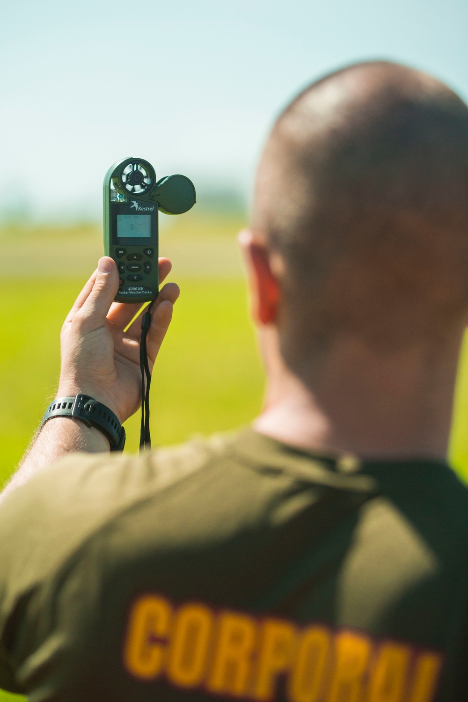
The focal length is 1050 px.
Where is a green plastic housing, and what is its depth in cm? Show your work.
Location: (141, 219)
Opposite edges: (130, 302), (147, 161)
Span in pixels = √((147 - 130)² + (302 - 161)²) = 142 px
Real span ≈ 12.8 cm
Depth = focal length × real span / span in pixels = 1050 × 12.8 / 142 = 94.6 cm
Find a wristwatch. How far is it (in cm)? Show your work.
Location: (88, 417)
Opposite edges: (50, 402), (124, 432)
Span in pixels = √((124 - 50)² + (432 - 402)²) = 80 px
Real span ≈ 6.4 cm
Depth = focal length × real span / span in pixels = 1050 × 6.4 / 80 = 84.0 cm
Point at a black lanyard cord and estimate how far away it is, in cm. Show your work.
Location: (145, 382)
Opposite edges: (144, 449), (149, 303)
Span in pixels = √((149 - 144)² + (449 - 303)²) = 146 px
Real span ≈ 12.8 cm
Depth = focal length × real span / span in pixels = 1050 × 12.8 / 146 = 92.1 cm
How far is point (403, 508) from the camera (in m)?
0.612
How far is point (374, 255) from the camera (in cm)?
62.2
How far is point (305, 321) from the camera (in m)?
0.642
